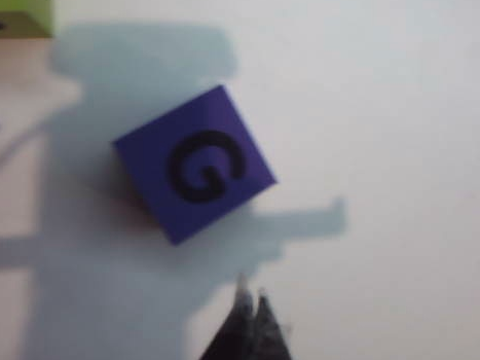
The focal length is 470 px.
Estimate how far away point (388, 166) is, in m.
0.276
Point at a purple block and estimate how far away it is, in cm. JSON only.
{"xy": [193, 160], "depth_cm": 19.5}
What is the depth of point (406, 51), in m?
0.280
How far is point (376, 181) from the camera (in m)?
0.274
